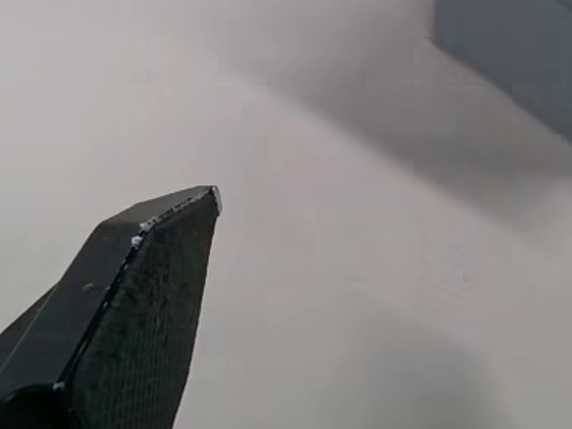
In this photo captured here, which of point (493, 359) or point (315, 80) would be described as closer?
point (493, 359)

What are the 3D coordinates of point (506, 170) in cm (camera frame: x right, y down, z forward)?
(6.2, -1.2, 16.4)

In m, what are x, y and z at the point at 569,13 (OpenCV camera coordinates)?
(0.065, -0.046, 0.128)

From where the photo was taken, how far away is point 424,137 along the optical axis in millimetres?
174

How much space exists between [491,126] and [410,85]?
28 millimetres

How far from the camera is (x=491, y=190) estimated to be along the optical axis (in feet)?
0.532

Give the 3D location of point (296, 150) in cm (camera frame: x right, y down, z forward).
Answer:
(0.3, -1.9, 17.8)

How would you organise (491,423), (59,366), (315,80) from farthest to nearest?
1. (315,80)
2. (491,423)
3. (59,366)

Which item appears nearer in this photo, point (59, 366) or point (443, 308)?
point (59, 366)

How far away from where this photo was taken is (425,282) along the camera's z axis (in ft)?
0.503

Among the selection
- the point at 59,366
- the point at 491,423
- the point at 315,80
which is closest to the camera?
the point at 59,366

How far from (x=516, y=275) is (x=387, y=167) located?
4.6cm

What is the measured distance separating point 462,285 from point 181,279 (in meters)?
0.087

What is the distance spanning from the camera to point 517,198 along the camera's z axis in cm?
16.0

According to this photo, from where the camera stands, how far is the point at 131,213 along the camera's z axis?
84mm

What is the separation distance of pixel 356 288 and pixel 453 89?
69mm

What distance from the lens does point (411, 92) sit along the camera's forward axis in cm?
18.1

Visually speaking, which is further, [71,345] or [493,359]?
[493,359]

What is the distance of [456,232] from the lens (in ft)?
0.520

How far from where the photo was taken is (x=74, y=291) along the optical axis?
0.228 feet

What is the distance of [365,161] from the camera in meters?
0.173

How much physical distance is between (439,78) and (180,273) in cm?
12.3

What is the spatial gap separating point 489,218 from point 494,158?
0.063ft
